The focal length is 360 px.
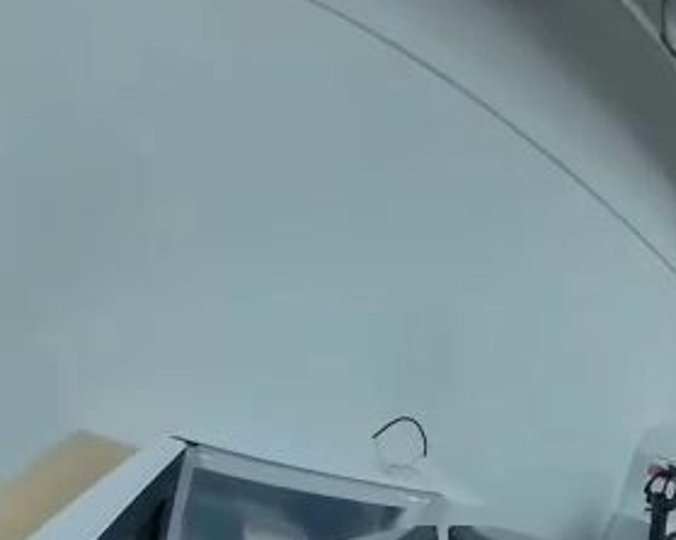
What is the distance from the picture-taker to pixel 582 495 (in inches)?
42.68

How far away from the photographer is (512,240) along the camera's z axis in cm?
112.4

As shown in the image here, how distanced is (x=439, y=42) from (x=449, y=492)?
131.5 cm

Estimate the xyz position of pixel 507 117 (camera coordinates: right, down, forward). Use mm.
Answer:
(562, -560, 1184)

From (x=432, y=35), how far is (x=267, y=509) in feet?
4.50

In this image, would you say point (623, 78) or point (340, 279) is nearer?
point (340, 279)

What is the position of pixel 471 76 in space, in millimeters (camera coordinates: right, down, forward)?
(418, -680, 1164)

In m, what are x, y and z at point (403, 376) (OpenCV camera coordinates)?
(0.176, 0.294, 0.973)

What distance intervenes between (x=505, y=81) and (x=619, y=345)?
1.16 meters

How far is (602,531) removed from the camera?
108.9 centimetres

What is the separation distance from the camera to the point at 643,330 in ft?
4.15

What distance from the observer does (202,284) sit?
0.89m

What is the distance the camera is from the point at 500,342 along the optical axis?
1066 mm

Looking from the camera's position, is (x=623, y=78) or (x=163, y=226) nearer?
(x=163, y=226)

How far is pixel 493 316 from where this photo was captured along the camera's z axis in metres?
1.07

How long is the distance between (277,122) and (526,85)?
932 mm

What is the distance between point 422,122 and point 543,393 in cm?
99.6

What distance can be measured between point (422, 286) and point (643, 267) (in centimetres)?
116.2

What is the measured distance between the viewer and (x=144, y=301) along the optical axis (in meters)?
0.85

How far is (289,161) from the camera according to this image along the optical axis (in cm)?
97.6

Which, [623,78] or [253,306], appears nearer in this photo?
[253,306]
